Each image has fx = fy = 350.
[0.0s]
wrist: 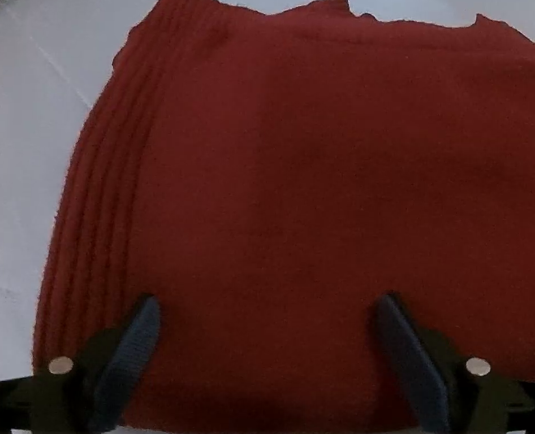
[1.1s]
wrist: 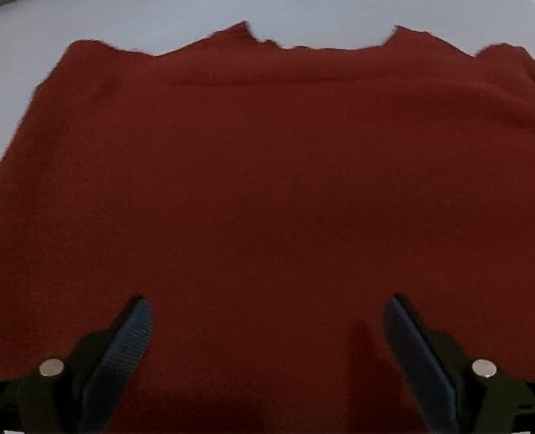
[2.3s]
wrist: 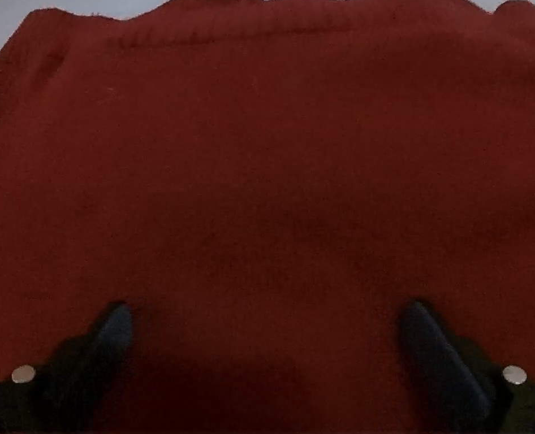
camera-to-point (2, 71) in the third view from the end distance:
25.3 centimetres
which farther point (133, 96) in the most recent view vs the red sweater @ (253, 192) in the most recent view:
point (133, 96) in the most recent view
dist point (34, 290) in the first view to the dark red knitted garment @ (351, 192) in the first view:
14.5 centimetres
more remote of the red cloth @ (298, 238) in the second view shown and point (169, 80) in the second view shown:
point (169, 80) in the second view shown
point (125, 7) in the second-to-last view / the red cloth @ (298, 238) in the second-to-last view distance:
36.6 centimetres
